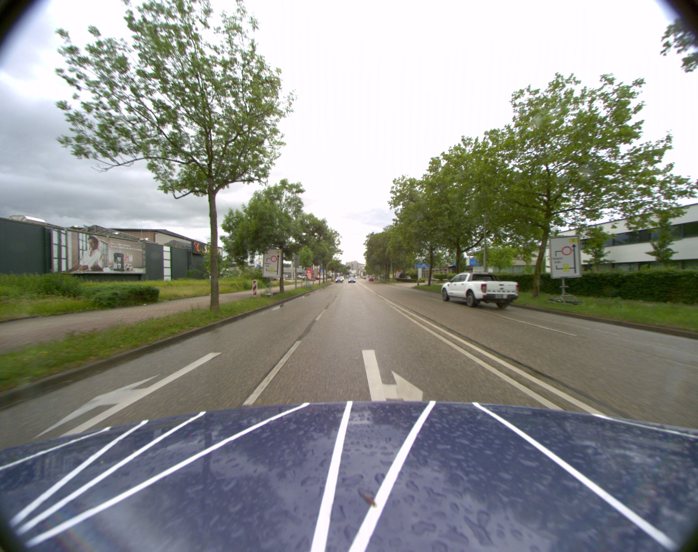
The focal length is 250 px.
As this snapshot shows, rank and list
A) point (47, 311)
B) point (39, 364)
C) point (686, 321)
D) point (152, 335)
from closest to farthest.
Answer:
point (39, 364), point (152, 335), point (686, 321), point (47, 311)

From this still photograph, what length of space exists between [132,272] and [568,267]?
3433cm

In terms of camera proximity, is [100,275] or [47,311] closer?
[47,311]

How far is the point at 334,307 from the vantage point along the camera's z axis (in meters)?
13.3

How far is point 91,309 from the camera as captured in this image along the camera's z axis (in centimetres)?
1076

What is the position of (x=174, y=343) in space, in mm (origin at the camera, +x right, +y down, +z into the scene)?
(-4583, 1684, 6401)

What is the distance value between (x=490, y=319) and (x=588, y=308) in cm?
537

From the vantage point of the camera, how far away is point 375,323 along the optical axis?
28.7 ft

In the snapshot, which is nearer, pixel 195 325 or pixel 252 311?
pixel 195 325

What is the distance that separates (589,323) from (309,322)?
35.0 ft

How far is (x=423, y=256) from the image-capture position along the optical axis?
122ft

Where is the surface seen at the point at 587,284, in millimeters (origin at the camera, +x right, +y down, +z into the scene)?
(15361, 354, 15893)

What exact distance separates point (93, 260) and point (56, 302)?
47.8 feet

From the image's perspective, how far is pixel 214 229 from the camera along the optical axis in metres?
9.57

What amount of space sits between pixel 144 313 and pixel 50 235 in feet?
49.4

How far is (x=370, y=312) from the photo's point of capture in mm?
11186

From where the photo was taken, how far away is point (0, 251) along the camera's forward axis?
15258 millimetres

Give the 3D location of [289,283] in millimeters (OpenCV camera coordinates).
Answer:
(-10994, 825, 44508)

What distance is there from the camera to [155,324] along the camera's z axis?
7.39 meters

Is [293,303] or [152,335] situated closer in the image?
[152,335]

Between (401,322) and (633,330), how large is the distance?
742 centimetres

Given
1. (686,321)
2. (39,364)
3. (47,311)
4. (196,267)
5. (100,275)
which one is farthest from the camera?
(196,267)

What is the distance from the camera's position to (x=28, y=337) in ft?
21.9
